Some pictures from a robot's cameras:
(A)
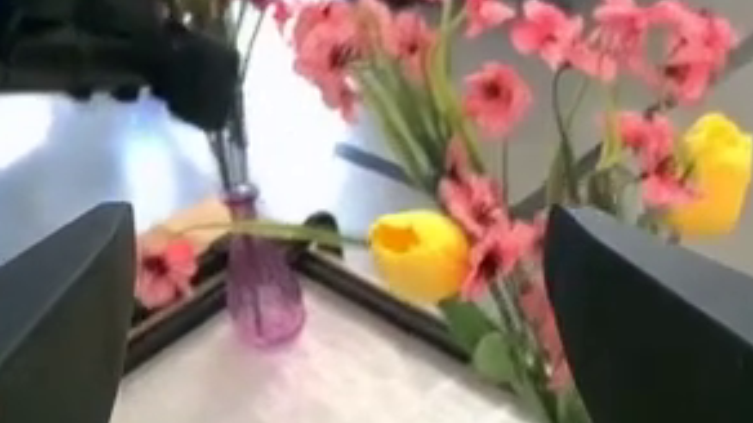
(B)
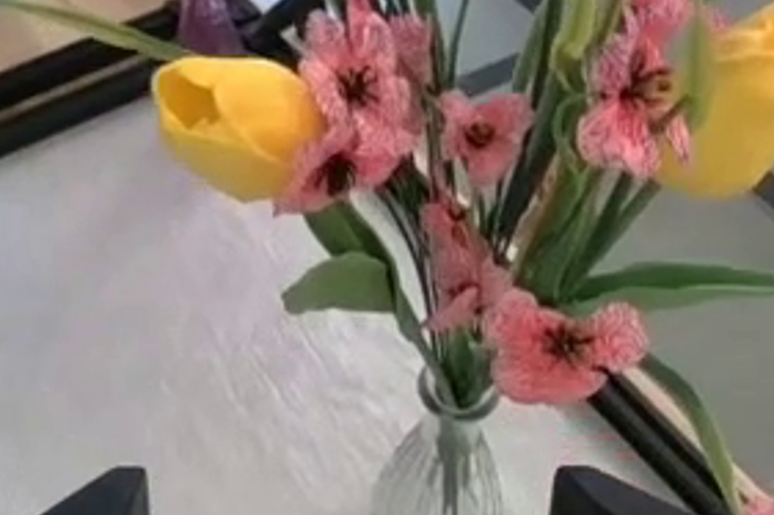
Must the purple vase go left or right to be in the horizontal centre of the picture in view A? right
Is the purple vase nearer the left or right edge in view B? left
